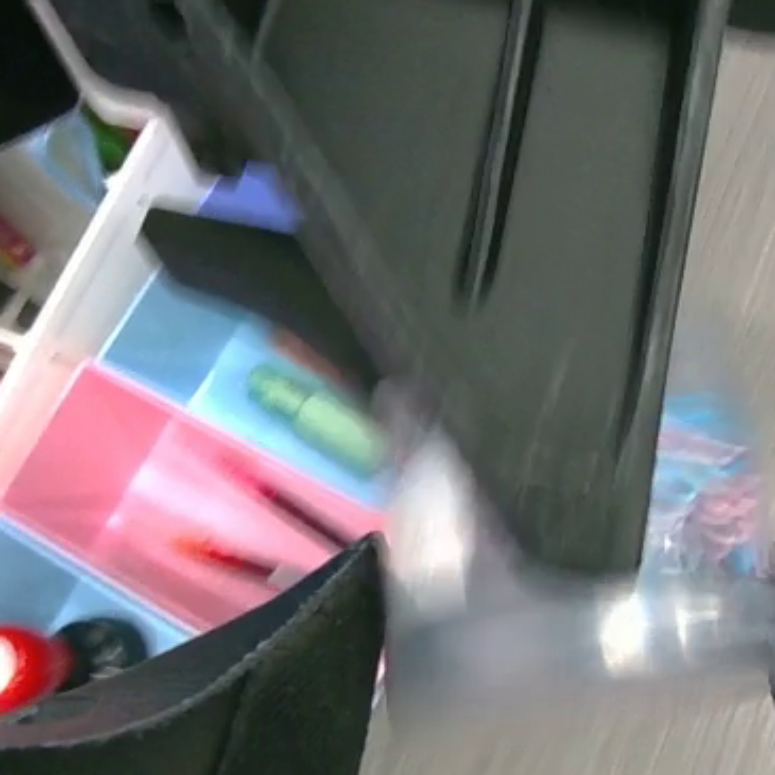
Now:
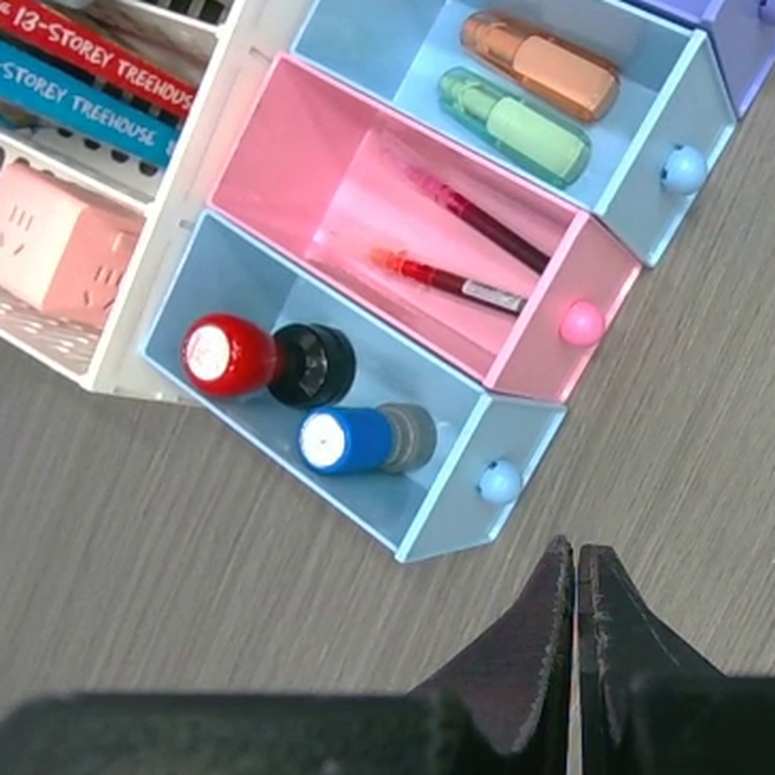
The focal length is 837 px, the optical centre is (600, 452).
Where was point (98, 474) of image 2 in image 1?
out of view
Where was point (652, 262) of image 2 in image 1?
hidden
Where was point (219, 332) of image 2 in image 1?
[0, 645]
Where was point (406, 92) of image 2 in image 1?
[213, 386]
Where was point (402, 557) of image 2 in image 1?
out of view
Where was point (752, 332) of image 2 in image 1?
hidden
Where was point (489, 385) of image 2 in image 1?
hidden
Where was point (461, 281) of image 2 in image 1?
[268, 571]
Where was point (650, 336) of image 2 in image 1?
hidden
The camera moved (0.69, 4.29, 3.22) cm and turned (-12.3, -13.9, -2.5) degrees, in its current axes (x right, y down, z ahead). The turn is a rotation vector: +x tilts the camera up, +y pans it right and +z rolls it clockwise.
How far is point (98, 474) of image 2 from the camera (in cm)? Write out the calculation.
In image 1: out of view, so can't triangulate
Depth by eye: about 46.7 cm
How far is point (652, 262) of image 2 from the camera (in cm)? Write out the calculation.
In image 1: hidden, so can't triangulate
Depth by eye: about 36.7 cm
